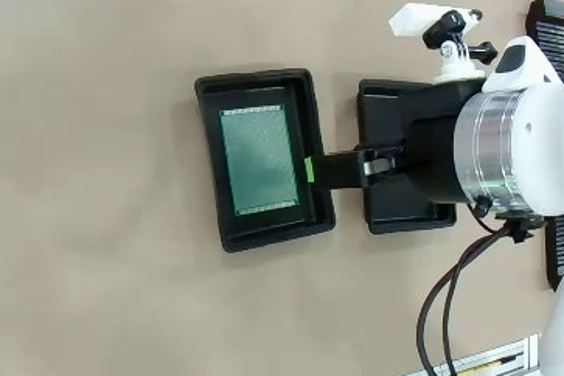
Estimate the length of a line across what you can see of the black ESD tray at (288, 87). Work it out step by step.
True size ≈ 12.9 cm
Opposite edges: (211, 166), (321, 148)
Apparent size = √((321 - 211)² + (166 - 148)²) = 111 px
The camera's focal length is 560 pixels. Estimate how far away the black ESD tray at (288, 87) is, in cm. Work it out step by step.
Distance from the camera = focal length · true size / apparent size = 560 · 12.9 / 111 = 65.1 cm
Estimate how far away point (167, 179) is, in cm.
58.9
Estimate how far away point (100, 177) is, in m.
0.556
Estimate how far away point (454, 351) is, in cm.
79.1
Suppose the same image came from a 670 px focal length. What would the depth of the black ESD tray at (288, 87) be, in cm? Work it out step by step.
Distance from the camera = focal length · true size / apparent size = 670 · 12.9 / 111 = 77.9 cm
